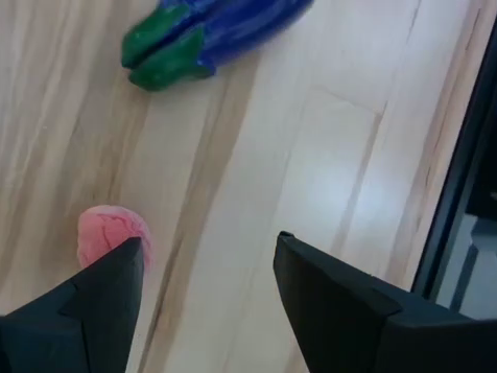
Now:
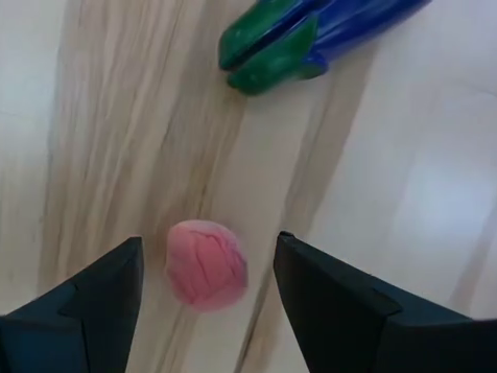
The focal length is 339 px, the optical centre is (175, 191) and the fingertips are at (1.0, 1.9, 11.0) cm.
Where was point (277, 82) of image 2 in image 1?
[173, 81]
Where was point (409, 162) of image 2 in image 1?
[288, 156]
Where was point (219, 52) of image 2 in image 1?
[122, 52]
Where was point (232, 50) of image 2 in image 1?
[132, 50]
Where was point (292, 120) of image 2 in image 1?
[192, 115]
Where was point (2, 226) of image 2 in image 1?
out of view
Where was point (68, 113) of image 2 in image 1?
out of view
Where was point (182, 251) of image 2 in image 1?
[92, 233]
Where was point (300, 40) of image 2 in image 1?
[190, 45]
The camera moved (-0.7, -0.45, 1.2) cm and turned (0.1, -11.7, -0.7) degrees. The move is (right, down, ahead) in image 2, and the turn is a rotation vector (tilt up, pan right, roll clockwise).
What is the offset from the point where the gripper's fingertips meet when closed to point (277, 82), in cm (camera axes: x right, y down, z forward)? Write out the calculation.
Match in image 1: (173, 81)
Lens distortion: small
Without the rotation = (173, 81) rotated by (-0.1, 11.7, 0.7) degrees = (244, 80)
Disparity in x = 244 - 277 = -33 px
Pixels from centre = 244 - 175 = 69 px
Depth = (focal length * move right - pixels from centre * move ahead) / disparity = (339 * (-0.7) - 69 * 1.2) / (-33) = (-237.3 - 82.8) / (-33) = -320.1 / (-33) = 9.7 cm
Right of the camera = (x - centre x) * depth / focal length = (277 - 175) * 9.7 / 339 = 2.9 cm
Down from the camera = (y - centre y) * depth / focal length = (82 - 191) * 9.7 / 339 = -3.1 cm
Offset = (right, down, depth) - fingertips = (2.9, -3.1, 9.7) - (1.0, 1.9, 11.0) = (1.9, -5.0, -1.3) cm
Between the fingers? no
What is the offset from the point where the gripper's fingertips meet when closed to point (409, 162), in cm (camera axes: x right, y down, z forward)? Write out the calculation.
Match in image 1: (288, 156)
Lens distortion: small
Without the rotation = (288, 156) rotated by (-0.1, 11.7, 0.7) degrees = (372, 155)
Disparity in x = 372 - 409 = -37 px
Pixels from centre = 372 - 175 = 197 px
Depth = (focal length * move right - pixels from centre * move ahead) / disparity = (339 * (-0.7) - 197 * 1.2) / (-37) = (-237.3 - 236.4) / (-37) = -473.7 / (-37) = 12.8 cm
Right of the camera = (x - centre x) * depth / focal length = (409 - 175) * 12.8 / 339 = 8.8 cm
Down from the camera = (y - centre y) * depth / focal length = (162 - 191) * 12.8 / 339 = -1.1 cm
Offset = (right, down, depth) - fingertips = (8.8, -1.1, 12.8) - (1.0, 1.9, 11.0) = (7.8, -3.0, 1.8) cm
Between the fingers? no
